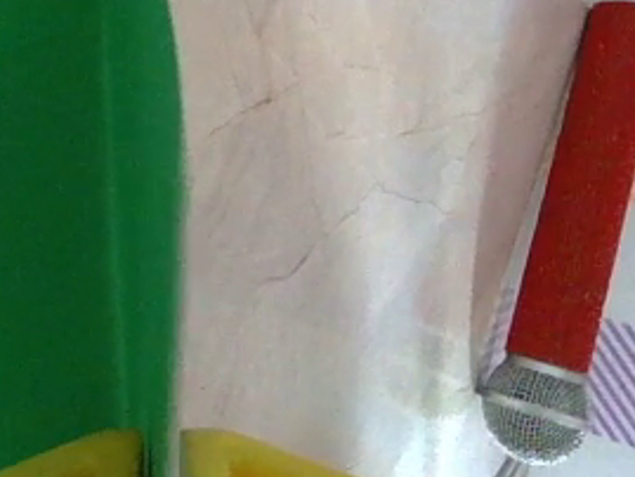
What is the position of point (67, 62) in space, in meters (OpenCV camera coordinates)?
(-0.034, -0.024, 0.121)

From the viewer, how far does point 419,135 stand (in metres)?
0.294

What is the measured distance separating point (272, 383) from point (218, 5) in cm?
10.8

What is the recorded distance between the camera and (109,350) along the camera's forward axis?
146 mm

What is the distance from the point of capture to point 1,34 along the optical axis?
0.110m

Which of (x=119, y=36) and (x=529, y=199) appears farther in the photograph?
(x=529, y=199)

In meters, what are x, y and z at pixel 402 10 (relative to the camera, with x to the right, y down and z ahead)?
(0.023, -0.061, 0.251)

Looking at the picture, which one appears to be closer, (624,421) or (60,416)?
(60,416)

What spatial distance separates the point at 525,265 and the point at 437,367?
122 mm

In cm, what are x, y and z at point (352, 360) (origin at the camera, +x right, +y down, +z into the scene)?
(1.0, 3.6, 29.3)

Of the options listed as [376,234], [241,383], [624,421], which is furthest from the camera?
[624,421]

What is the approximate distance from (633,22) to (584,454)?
37.5 centimetres

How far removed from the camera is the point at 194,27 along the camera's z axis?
158 millimetres

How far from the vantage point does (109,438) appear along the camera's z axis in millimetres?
88

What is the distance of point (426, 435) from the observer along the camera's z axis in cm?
41.4

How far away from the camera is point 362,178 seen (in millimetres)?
256

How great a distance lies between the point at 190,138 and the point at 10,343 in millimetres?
56

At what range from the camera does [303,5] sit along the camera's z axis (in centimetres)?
19.5

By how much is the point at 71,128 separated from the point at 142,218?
0.019 meters

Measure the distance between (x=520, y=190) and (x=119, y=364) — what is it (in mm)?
339

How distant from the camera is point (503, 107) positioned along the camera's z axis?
0.388 m

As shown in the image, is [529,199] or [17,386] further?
[529,199]

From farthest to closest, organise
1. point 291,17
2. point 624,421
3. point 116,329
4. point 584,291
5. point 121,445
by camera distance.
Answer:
1. point 624,421
2. point 584,291
3. point 291,17
4. point 116,329
5. point 121,445
